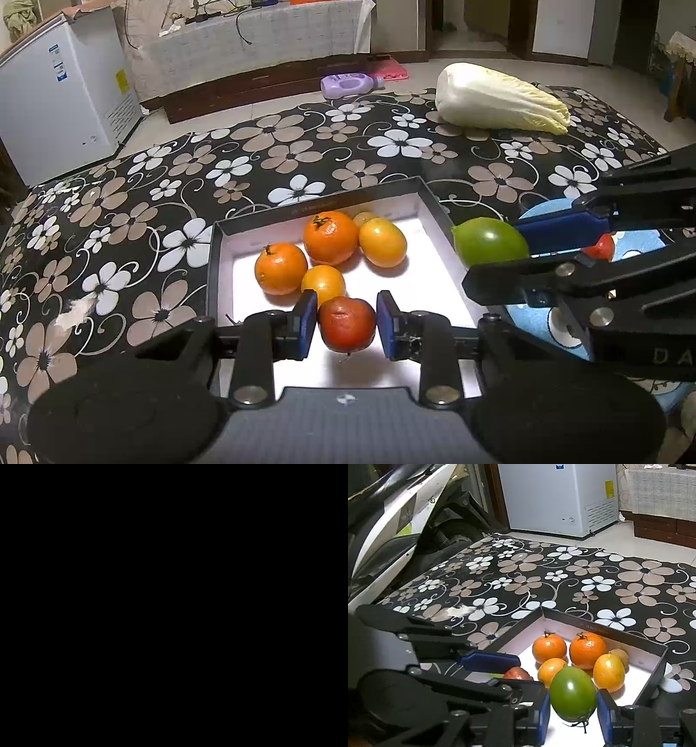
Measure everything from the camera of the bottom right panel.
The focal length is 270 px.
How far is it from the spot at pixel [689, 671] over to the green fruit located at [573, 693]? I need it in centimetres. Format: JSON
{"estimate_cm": 19.8}

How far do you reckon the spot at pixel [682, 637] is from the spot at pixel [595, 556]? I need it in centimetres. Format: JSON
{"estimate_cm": 29.3}

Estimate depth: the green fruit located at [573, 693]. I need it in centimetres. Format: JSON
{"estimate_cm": 13.4}

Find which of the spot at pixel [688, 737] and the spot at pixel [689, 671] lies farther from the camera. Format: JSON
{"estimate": "spot at pixel [689, 671]"}

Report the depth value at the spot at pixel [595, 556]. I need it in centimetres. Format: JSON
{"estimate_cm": 54.8}

